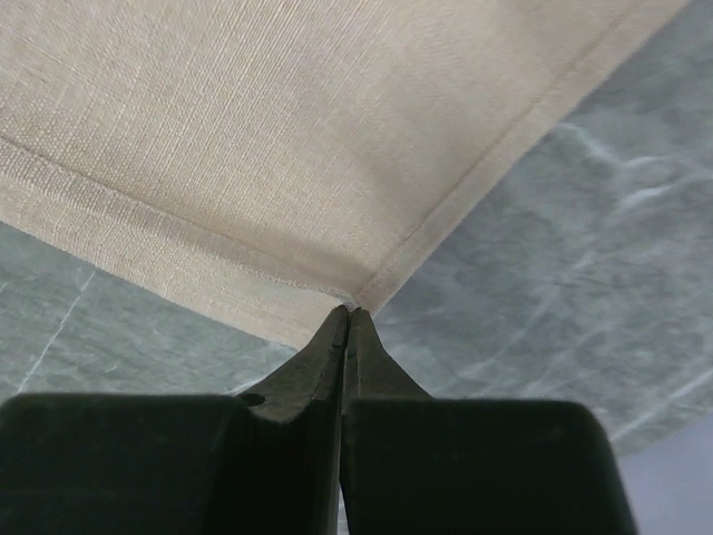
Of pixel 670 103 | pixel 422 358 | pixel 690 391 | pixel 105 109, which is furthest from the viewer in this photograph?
pixel 690 391

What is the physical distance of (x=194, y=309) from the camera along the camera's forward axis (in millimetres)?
174

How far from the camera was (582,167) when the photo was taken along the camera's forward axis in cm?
16.1

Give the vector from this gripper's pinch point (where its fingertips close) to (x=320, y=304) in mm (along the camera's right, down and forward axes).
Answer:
(-13, -2, 30)

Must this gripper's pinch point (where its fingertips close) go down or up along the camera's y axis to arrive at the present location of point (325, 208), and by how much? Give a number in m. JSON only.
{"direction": "up", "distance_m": 0.038}

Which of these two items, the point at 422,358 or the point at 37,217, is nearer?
the point at 37,217

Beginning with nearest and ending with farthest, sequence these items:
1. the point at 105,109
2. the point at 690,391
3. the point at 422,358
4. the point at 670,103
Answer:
the point at 105,109 → the point at 670,103 → the point at 422,358 → the point at 690,391

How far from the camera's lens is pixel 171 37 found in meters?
0.120

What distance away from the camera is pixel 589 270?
189mm

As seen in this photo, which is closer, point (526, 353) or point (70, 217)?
point (70, 217)

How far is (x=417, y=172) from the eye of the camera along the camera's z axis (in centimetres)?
15.3

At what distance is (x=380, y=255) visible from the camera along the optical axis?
170 mm

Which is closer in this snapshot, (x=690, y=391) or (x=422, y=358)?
(x=422, y=358)

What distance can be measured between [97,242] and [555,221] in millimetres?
171

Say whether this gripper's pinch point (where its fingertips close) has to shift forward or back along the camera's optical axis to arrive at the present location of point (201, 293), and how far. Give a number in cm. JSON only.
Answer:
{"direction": "forward", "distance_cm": 2.1}

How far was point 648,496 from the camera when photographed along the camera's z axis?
316mm

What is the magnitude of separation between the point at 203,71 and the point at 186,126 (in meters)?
0.018

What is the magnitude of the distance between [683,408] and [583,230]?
0.542 ft

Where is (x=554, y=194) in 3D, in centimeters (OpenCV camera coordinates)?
(7.2, -2.7, 16.6)

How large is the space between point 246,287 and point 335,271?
3.5 cm

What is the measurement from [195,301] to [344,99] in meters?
0.096

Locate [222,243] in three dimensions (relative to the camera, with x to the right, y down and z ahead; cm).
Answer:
(-5.2, -0.8, 15.9)

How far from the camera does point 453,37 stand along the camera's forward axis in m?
0.130

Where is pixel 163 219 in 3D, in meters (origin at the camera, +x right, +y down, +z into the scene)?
(-0.070, -0.016, 0.151)

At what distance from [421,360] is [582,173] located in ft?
0.349

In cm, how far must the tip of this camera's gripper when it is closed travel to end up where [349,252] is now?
3.0

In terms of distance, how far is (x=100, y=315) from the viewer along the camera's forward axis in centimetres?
17.1
